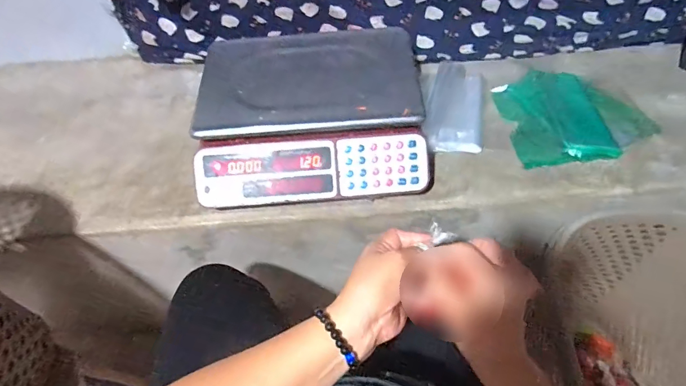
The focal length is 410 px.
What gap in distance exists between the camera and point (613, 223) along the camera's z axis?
64.9 cm

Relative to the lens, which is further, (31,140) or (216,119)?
(31,140)

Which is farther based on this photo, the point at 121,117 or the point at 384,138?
the point at 121,117

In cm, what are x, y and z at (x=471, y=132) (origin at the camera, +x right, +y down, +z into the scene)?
(22.0, -10.3, 69.1)

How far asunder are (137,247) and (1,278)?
253mm

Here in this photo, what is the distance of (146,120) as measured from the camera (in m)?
0.771

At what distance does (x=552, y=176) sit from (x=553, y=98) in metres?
0.158

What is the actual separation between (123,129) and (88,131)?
6.9 centimetres

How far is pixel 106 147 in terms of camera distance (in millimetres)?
737

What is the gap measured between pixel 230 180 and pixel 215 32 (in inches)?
14.56

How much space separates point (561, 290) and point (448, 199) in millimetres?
443

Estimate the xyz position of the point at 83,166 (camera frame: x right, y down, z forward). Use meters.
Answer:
(-0.449, -0.045, 0.706)

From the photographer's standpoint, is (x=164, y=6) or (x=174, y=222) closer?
(x=174, y=222)

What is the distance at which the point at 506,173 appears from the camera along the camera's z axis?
2.120ft

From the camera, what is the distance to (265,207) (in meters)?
0.623

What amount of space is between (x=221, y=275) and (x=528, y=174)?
0.494 meters

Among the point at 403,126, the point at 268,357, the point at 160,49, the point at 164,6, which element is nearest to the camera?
the point at 268,357

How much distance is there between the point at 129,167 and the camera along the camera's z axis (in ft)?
2.313

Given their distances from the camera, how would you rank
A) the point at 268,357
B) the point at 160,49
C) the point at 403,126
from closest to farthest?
the point at 268,357 < the point at 403,126 < the point at 160,49

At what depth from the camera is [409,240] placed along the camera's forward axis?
1.319 feet

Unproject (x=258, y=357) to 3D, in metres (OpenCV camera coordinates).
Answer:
(-0.065, 0.127, 0.314)

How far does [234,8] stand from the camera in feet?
2.513

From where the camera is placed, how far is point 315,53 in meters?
0.736
